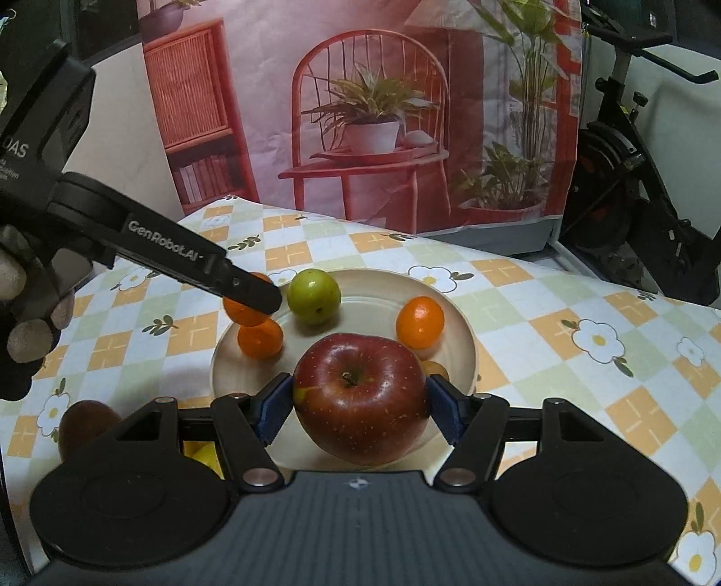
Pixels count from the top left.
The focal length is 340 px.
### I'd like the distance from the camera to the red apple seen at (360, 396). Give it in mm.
Approx. 116 mm

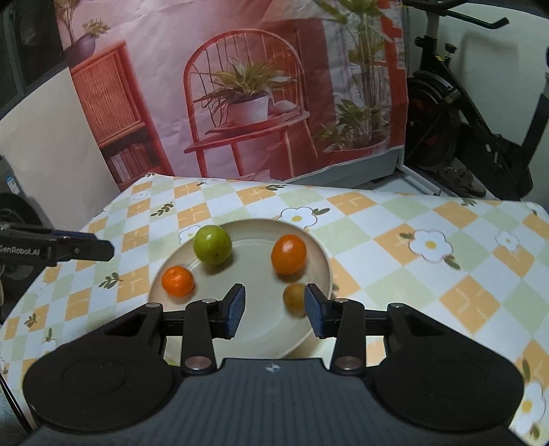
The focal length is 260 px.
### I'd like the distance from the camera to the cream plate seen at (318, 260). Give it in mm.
Approx. 257 mm

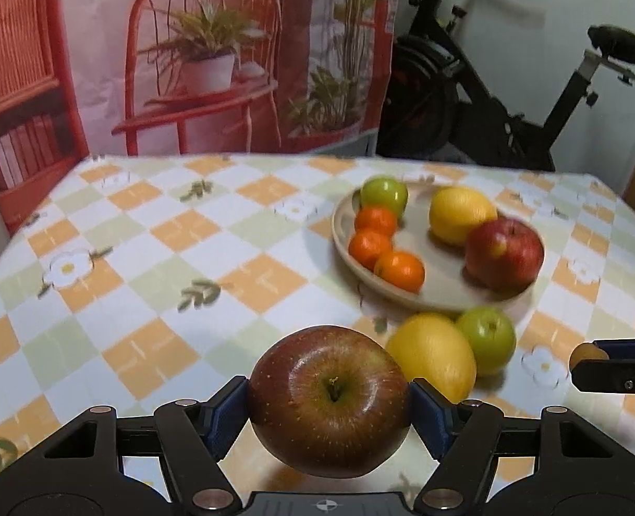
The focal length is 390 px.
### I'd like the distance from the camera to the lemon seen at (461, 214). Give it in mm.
Approx. 334 mm

